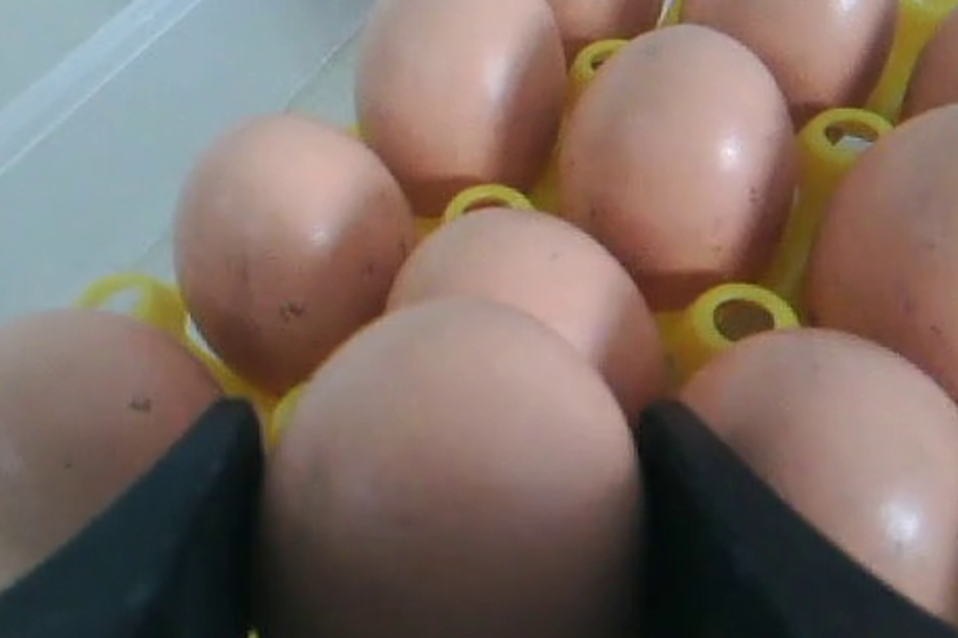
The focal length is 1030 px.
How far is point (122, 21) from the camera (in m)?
0.213
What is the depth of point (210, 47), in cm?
23.7
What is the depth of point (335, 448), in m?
0.096
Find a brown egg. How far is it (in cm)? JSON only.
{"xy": [450, 523], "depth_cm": 9.0}
